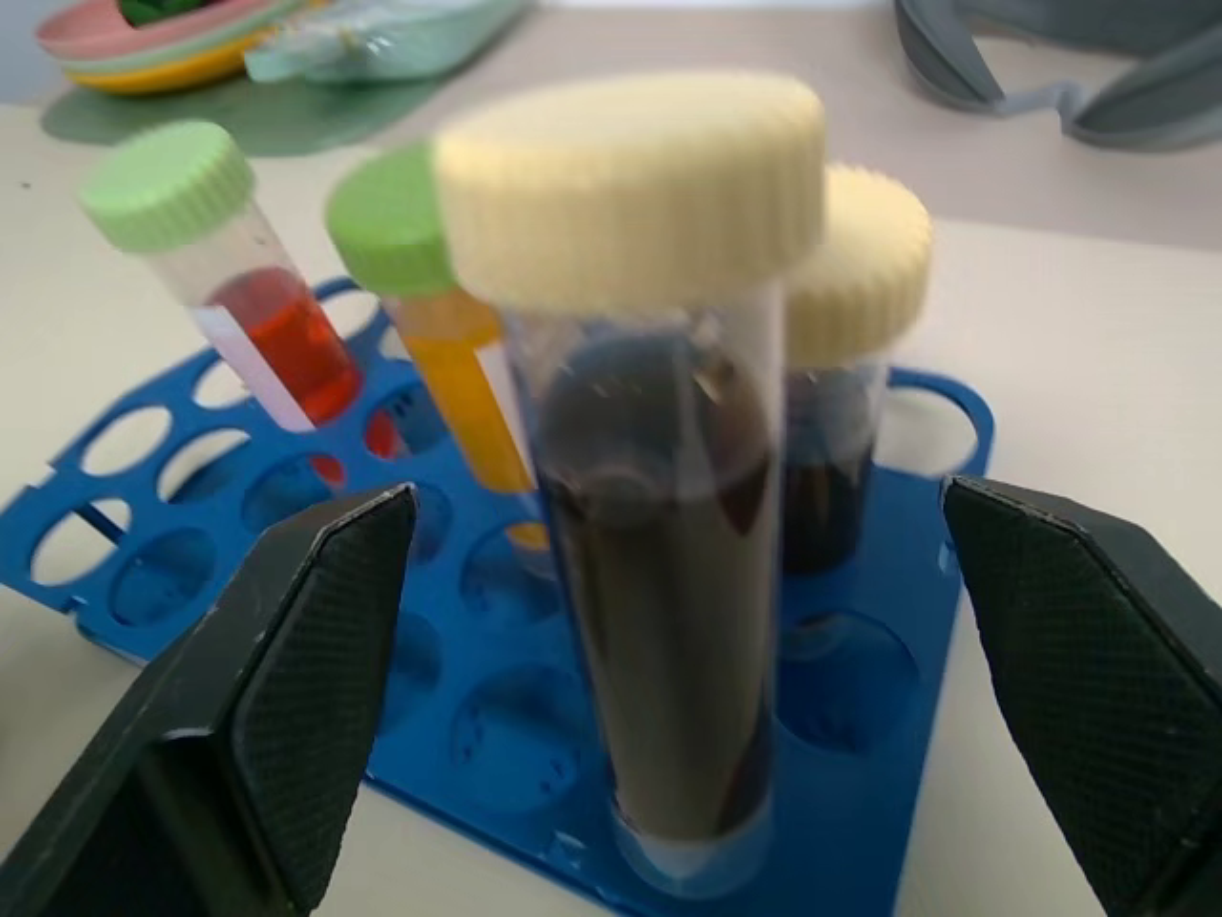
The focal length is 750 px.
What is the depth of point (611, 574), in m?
0.081
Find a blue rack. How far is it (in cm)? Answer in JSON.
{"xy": [485, 746], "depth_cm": 16.2}
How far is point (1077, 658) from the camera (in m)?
0.071
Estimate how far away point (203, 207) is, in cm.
15.7
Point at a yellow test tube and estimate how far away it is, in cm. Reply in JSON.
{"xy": [384, 220], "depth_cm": 12.8}
